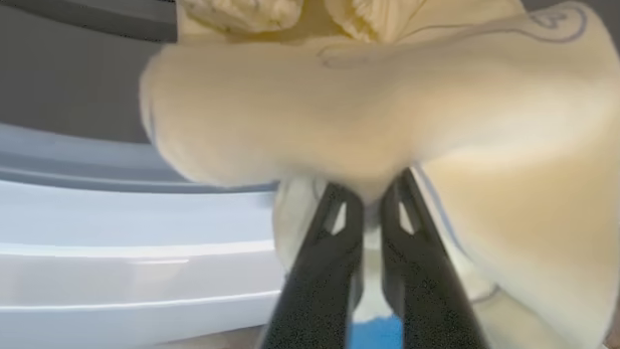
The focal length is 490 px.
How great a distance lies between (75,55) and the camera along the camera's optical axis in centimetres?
16.4

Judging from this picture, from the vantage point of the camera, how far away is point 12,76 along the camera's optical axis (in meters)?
0.15

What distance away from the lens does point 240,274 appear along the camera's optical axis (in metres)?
0.24

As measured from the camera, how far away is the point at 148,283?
0.768 ft

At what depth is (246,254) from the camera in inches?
9.49

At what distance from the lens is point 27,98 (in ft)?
0.48

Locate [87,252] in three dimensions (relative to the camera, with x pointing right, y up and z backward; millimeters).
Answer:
(-90, -31, -217)

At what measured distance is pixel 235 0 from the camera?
0.404ft

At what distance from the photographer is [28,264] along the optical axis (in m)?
0.21

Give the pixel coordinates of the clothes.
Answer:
[388, 92]
